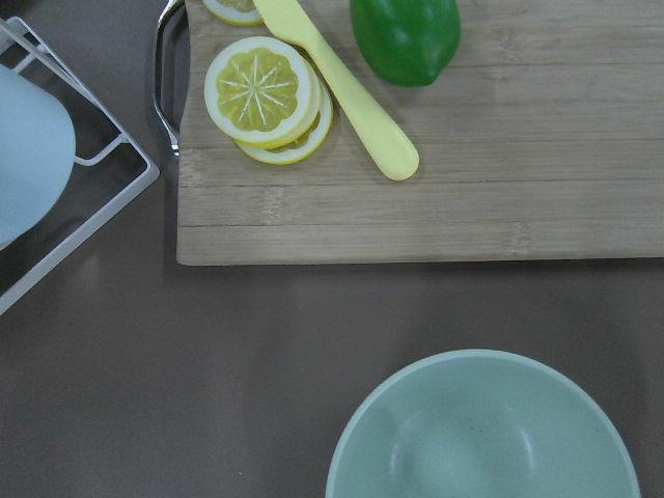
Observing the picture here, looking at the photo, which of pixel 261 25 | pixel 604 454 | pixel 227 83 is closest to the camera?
pixel 604 454

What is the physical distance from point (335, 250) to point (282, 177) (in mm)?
51

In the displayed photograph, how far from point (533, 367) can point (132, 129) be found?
25.9cm

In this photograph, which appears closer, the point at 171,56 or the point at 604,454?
the point at 604,454

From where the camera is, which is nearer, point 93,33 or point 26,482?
point 26,482

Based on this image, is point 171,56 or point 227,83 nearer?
point 227,83

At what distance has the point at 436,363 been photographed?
0.218 meters

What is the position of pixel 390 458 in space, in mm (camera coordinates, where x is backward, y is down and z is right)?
(-259, 111, 31)

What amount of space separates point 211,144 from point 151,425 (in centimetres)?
16.2

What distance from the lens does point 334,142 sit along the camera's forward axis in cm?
27.3

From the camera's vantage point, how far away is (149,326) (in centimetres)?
27.9

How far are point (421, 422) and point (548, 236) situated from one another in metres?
0.124

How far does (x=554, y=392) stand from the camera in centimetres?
22.5

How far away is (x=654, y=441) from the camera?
26.2cm

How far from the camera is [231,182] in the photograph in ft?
0.893

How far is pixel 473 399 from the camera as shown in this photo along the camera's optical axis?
0.852 feet

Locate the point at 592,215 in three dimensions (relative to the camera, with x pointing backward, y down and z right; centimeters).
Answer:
(-26.6, -2.0, 14.3)

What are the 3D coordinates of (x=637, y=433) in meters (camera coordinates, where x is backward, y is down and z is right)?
(-0.262, 0.099, 0.167)

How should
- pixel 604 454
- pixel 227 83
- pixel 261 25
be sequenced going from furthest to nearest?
pixel 261 25, pixel 227 83, pixel 604 454

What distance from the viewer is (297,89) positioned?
0.261 m

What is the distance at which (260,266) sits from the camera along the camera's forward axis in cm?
28.1

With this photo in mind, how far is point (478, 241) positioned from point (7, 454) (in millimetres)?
292

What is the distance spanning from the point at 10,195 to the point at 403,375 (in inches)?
6.93
